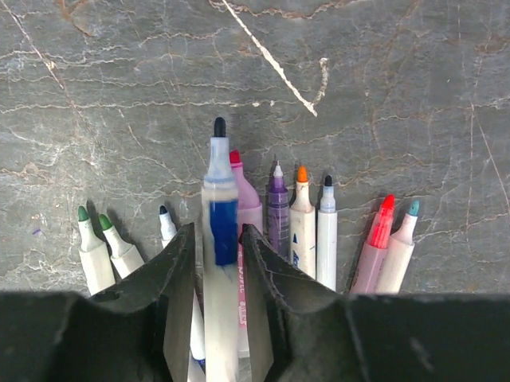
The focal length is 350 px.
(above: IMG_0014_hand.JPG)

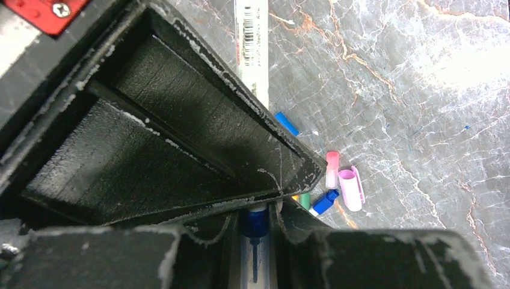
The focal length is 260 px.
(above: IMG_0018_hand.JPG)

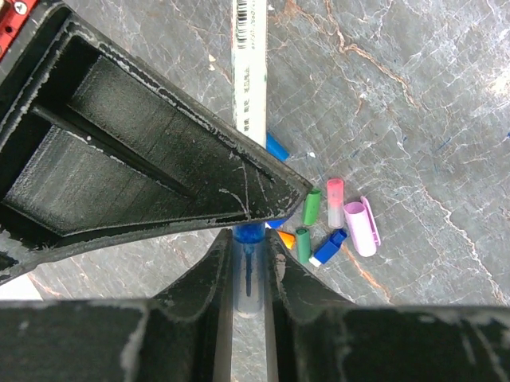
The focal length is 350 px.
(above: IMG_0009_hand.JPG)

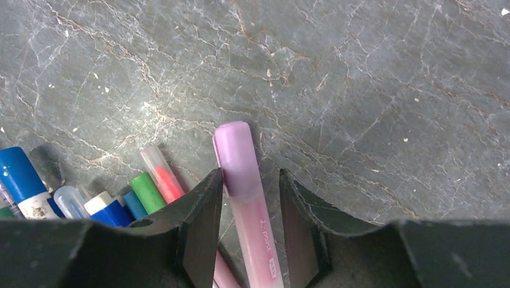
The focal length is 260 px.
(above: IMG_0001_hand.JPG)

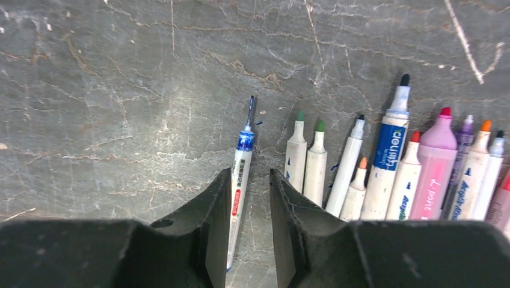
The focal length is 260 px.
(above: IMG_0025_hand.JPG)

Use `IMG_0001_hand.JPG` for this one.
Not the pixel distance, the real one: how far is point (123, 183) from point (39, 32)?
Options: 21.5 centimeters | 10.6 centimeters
10.6 centimeters
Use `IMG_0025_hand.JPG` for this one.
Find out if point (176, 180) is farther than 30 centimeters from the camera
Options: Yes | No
No
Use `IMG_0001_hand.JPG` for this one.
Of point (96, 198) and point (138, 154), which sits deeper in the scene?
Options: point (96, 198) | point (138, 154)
point (138, 154)
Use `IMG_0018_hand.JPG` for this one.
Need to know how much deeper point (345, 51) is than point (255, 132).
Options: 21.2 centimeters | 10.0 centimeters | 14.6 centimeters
14.6 centimeters
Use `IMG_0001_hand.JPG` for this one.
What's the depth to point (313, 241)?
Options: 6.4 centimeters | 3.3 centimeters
6.4 centimeters
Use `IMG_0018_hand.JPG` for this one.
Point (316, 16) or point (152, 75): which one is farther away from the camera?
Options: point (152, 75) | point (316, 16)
point (316, 16)
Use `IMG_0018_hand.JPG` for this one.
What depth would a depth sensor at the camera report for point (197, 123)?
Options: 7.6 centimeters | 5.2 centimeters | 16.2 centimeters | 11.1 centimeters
7.6 centimeters
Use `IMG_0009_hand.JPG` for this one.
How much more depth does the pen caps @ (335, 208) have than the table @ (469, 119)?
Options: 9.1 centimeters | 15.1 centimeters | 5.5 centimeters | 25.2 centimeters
5.5 centimeters
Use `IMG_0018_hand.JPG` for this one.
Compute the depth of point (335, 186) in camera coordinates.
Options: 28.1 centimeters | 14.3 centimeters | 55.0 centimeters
28.1 centimeters
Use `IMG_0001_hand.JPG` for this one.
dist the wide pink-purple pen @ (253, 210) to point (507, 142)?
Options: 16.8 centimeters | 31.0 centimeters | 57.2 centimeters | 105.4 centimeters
16.8 centimeters
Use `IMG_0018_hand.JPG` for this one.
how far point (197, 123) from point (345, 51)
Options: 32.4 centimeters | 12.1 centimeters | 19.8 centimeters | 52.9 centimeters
19.8 centimeters
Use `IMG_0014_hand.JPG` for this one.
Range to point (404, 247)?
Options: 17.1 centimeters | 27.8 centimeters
17.1 centimeters
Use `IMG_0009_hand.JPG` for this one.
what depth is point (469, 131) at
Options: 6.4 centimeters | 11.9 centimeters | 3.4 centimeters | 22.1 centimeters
22.1 centimeters
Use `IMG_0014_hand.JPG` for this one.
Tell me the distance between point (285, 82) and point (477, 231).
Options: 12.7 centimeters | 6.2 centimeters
12.7 centimeters
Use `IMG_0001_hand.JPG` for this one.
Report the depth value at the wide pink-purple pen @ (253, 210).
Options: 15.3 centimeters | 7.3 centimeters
15.3 centimeters
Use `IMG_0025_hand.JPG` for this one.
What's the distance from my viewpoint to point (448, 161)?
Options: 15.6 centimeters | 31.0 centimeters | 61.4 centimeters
15.6 centimeters
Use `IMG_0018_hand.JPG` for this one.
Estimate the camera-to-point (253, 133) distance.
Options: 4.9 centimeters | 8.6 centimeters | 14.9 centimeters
8.6 centimeters
